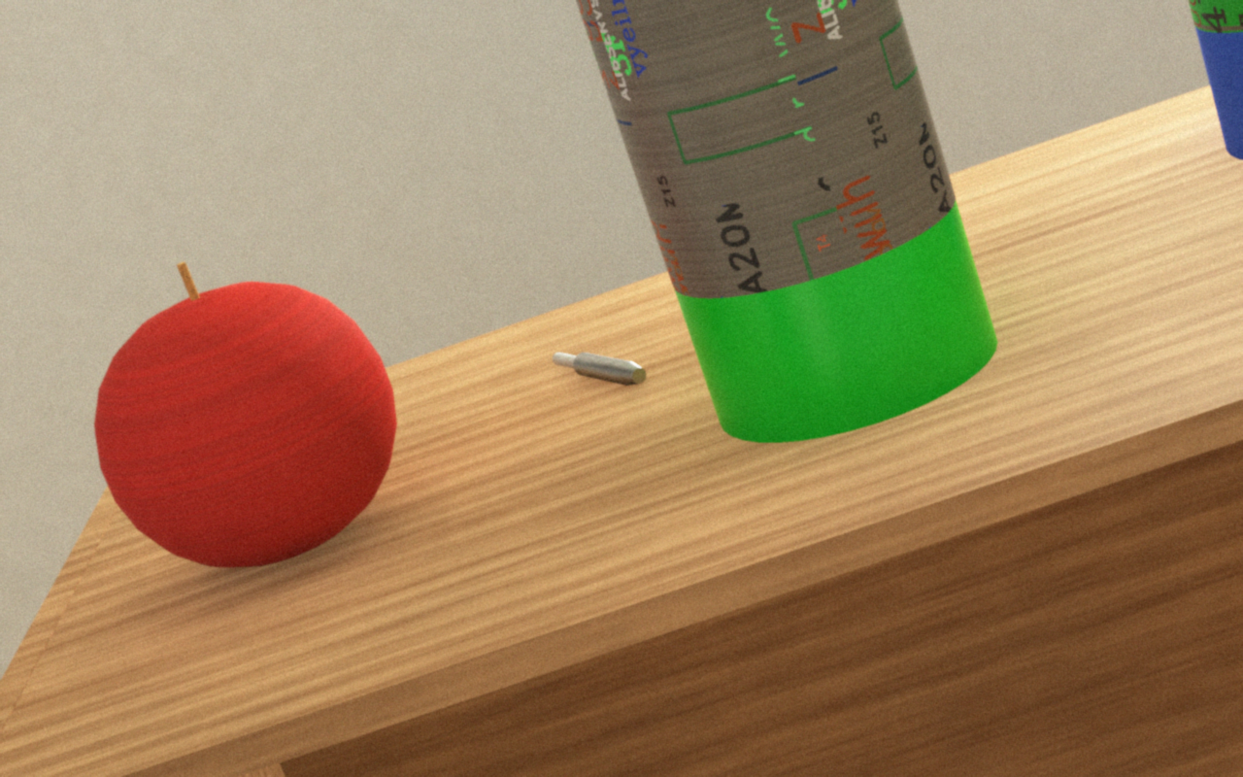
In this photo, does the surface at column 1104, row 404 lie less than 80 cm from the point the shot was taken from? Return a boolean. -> True
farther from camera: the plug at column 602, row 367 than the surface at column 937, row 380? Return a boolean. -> True
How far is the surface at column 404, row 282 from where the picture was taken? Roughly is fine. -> 488 cm
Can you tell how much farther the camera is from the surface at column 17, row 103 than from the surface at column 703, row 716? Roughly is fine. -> 346 cm
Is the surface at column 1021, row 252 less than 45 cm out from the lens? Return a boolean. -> False
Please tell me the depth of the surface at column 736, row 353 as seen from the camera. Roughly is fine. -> 52 cm
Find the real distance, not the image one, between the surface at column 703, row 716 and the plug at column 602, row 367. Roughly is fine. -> 20 cm
